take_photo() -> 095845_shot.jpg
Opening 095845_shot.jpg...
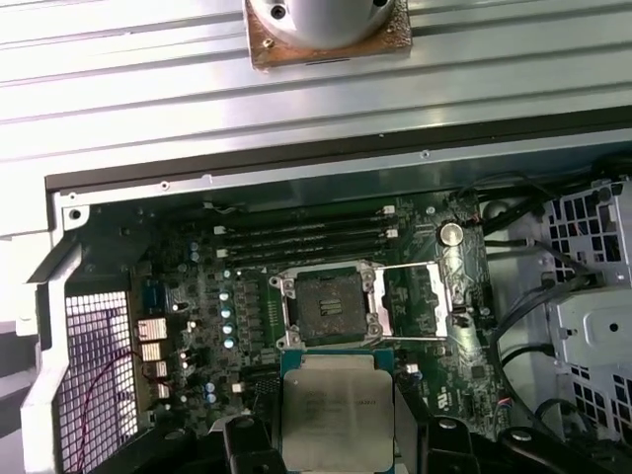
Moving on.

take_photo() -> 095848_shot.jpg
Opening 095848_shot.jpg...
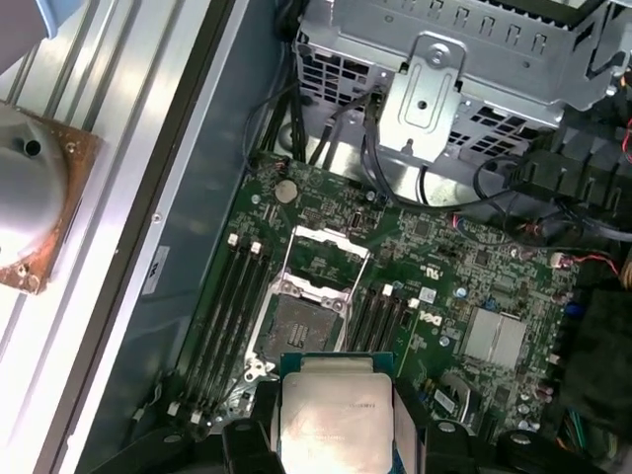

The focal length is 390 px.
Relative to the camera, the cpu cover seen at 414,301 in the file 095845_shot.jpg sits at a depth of 34.6 cm.
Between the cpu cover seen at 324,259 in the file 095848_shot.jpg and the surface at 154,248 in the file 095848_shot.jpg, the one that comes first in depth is the surface at 154,248 in the file 095848_shot.jpg.
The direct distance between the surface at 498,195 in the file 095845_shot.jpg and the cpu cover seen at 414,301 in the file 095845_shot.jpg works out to 12.9 cm.
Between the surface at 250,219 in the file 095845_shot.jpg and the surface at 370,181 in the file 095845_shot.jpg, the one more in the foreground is the surface at 370,181 in the file 095845_shot.jpg.
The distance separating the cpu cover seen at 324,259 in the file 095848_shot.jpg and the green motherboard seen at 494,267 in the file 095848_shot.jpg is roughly 14.9 cm.
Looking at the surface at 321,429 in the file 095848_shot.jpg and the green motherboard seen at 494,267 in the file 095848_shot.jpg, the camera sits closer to the surface at 321,429 in the file 095848_shot.jpg.
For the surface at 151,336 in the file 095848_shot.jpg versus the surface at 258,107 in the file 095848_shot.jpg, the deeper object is the surface at 258,107 in the file 095848_shot.jpg.
